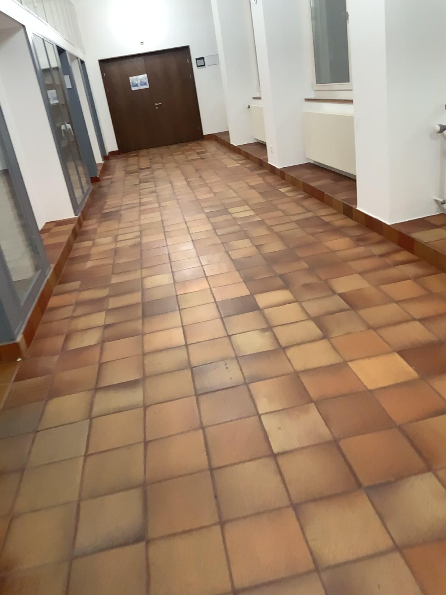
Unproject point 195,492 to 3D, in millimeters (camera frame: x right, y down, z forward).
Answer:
(-96, 722, 1770)

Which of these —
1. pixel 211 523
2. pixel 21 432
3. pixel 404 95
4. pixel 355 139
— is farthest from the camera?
pixel 355 139

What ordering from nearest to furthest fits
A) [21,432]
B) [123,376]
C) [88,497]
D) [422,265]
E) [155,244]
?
[88,497] → [21,432] → [123,376] → [422,265] → [155,244]

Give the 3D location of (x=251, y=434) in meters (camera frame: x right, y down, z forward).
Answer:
(0.12, 0.59, 2.02)

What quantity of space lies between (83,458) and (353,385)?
120cm

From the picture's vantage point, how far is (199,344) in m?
2.78

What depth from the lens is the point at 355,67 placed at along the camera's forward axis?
387 cm

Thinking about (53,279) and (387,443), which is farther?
(53,279)

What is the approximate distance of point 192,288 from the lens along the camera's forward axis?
11.6ft

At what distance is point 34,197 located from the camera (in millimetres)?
4879

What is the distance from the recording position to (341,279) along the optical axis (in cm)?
329

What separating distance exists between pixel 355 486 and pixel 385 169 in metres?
2.70

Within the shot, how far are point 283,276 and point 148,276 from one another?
43.0 inches

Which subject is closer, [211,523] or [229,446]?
[211,523]

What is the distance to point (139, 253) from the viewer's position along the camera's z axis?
4.46 meters

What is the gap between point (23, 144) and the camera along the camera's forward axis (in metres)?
4.81

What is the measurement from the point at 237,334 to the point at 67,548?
1.45 metres

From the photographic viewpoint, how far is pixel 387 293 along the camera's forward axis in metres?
2.99

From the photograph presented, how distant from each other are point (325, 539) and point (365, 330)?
4.32 feet

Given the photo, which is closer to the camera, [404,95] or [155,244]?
[404,95]

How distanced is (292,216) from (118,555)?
3.78m

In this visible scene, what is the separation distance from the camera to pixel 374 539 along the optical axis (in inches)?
58.8

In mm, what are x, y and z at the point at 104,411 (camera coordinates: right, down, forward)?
(-551, 565, 2320)
